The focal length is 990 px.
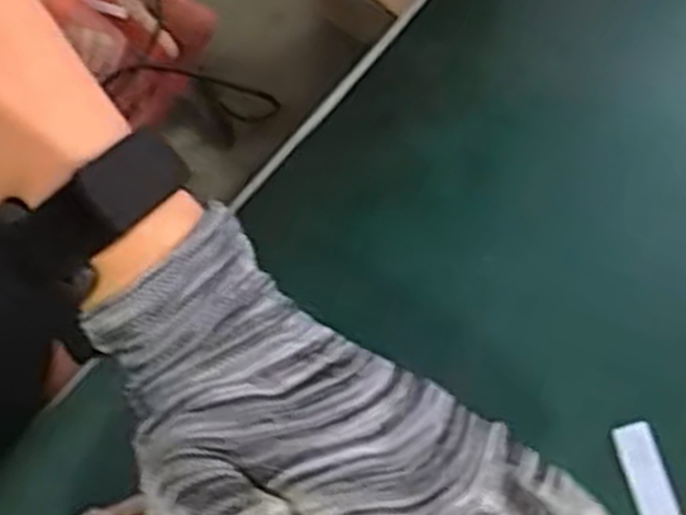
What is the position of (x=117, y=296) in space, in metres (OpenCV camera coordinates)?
(-0.064, 0.011, 0.282)

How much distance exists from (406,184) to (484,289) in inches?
2.46

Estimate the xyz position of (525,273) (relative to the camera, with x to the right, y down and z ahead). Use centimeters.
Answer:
(8.5, 0.8, 46.0)

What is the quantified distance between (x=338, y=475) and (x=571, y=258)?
23.6 centimetres

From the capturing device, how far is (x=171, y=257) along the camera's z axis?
0.282 meters

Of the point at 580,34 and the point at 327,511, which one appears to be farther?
the point at 580,34

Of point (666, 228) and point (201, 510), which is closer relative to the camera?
point (201, 510)

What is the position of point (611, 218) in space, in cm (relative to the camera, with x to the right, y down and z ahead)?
(12.5, -1.8, 45.8)

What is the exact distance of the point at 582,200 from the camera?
0.461m

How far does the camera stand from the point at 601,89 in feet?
1.566

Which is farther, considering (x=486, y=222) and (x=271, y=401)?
(x=486, y=222)

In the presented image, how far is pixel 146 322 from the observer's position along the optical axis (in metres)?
0.282

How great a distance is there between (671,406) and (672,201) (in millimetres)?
94

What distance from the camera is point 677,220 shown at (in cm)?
45.5

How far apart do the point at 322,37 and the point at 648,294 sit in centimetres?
89.5

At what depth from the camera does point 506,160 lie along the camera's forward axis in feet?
1.544

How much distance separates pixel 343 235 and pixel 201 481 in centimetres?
23.5

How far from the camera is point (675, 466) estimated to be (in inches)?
17.06

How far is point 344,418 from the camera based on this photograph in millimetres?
270

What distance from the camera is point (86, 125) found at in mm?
282

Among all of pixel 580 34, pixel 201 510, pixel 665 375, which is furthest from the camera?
pixel 580 34

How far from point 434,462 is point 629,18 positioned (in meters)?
0.302

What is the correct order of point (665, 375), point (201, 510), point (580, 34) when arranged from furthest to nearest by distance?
point (580, 34)
point (665, 375)
point (201, 510)
